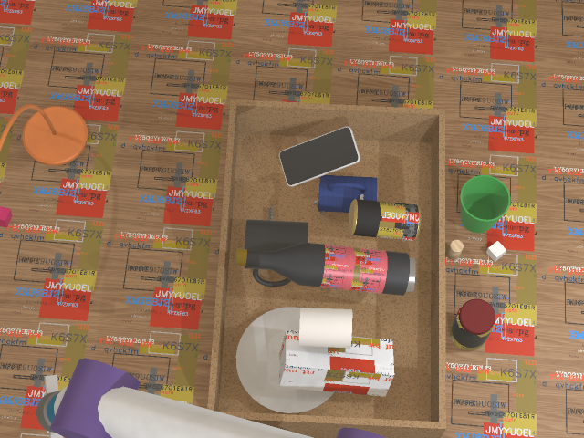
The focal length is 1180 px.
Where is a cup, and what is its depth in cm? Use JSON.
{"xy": [483, 203], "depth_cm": 224.6}
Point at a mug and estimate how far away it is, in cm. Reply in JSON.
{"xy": [344, 192], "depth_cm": 217.8}
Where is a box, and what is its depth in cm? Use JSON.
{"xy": [338, 366], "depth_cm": 201.6}
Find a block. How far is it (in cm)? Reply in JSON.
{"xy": [495, 251], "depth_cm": 219.0}
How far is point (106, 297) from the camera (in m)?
2.173
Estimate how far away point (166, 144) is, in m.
2.292
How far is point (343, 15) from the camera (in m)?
2.407
